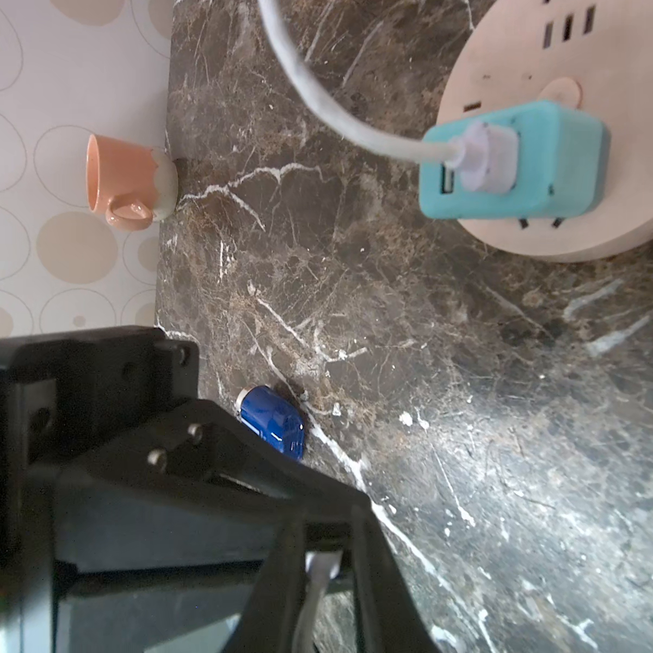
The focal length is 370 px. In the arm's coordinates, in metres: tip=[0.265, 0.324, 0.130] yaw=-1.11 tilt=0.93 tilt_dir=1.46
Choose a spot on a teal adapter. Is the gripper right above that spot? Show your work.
Teal adapter: at (564, 139)
Spot straight below the gripper: (345, 526)
Error right in the picture ≈ 0.040 m
Error up in the picture ≈ 0.093 m
Picture right, in the arm's axes = (cos(yaw), sin(yaw)) = (cos(-1.11), sin(-1.11)) = (0.445, -0.896)
Picture up, in the arm's axes = (-sin(yaw), cos(yaw)) = (0.896, 0.445)
Move = error right × picture right + error up × picture up = 0.040 × (0.445, -0.896) + 0.093 × (0.896, 0.445) = (0.101, 0.006) m
Goal = tip + move = (0.265, 0.324) + (0.101, 0.006) = (0.366, 0.330) m
Length of the move = √(0.101² + 0.006²) = 0.101 m
Lined up (within 0.02 m)? 0.101 ≥ 0.02, so no
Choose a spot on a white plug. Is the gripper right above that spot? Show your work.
White plug: at (484, 164)
Spot straight below the gripper: (345, 526)
Error right in the picture ≈ 0.030 m
Error up in the picture ≈ 0.086 m
Picture right, in the arm's axes = (cos(yaw), sin(yaw)) = (cos(-1.11), sin(-1.11)) = (0.445, -0.896)
Picture up, in the arm's axes = (-sin(yaw), cos(yaw)) = (0.896, 0.445)
Move = error right × picture right + error up × picture up = 0.030 × (0.445, -0.896) + 0.086 × (0.896, 0.445) = (0.090, 0.011) m
Goal = tip + move = (0.265, 0.324) + (0.090, 0.011) = (0.355, 0.335) m
Length of the move = √(0.090² + 0.011²) = 0.091 m
Lined up (within 0.02 m)? 0.091 ≥ 0.02, so no
